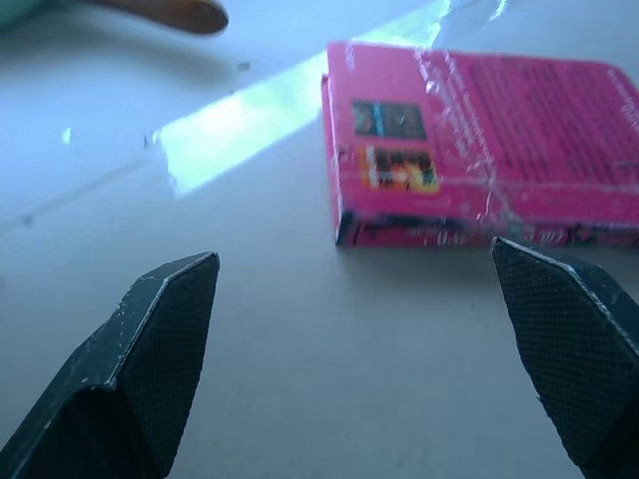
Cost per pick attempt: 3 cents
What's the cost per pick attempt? Each pick attempt costs 3 cents.
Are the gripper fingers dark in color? Yes, both gripper fingers are dark.
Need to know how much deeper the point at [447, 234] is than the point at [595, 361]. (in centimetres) 11.2 cm
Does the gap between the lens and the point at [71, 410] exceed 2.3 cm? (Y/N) Y
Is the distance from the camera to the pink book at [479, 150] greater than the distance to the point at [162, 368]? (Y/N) Y
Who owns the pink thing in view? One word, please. Unknown
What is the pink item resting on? A pale, smooth surface.
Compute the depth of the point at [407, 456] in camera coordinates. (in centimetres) 13.0 cm
